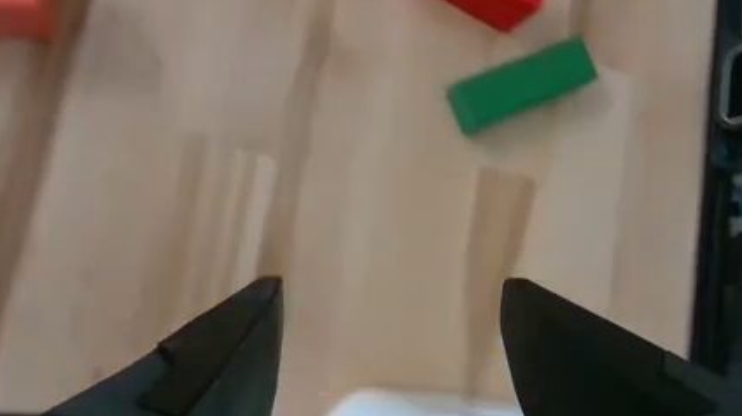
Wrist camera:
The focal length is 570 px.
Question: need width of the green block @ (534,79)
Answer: ~23 millimeters

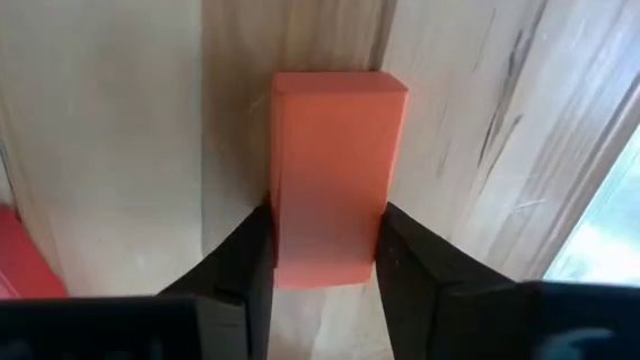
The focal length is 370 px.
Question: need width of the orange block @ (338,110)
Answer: ~29 millimeters

